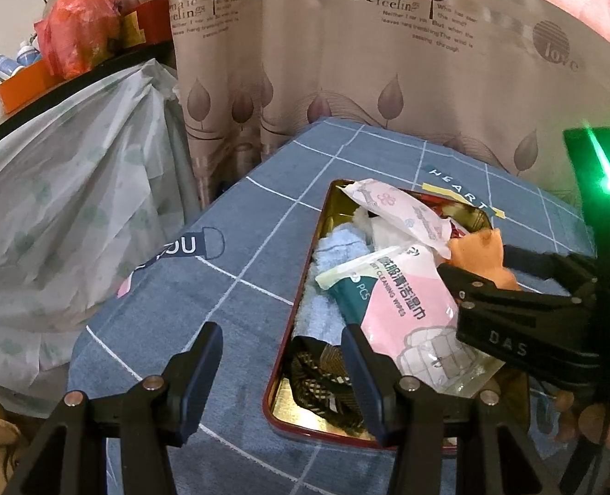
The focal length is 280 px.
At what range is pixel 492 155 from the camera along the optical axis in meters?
0.433

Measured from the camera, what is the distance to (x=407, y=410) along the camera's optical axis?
0.219 feet

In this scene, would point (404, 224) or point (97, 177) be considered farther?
point (97, 177)

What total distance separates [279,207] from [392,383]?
10.35 inches

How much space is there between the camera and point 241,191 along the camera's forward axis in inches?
12.93

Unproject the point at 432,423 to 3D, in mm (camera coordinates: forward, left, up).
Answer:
(57, -34, -45)

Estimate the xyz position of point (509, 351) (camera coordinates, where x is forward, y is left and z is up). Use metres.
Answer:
(0.093, -0.090, -0.044)

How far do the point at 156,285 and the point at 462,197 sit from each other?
0.400m

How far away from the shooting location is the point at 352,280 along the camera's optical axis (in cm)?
18.8

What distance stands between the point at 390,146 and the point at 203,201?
1.519 ft

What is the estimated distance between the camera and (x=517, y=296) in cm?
11.0

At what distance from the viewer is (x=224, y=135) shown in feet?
1.997

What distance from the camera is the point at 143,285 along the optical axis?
0.233 metres

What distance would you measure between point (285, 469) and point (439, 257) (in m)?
0.175

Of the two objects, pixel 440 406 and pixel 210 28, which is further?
pixel 210 28

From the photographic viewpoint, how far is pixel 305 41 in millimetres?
429

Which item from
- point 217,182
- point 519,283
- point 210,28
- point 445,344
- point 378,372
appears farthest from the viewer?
point 217,182

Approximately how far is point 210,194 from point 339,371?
0.615m

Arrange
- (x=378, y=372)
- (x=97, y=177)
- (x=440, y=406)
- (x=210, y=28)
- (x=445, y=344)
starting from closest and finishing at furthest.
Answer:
1. (x=440, y=406)
2. (x=378, y=372)
3. (x=445, y=344)
4. (x=210, y=28)
5. (x=97, y=177)

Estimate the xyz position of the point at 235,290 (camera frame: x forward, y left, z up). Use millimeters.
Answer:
(243, 61, -38)

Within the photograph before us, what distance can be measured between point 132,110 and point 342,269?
0.590m

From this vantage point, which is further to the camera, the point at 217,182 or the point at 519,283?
the point at 217,182

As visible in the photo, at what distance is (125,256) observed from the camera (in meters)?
0.561
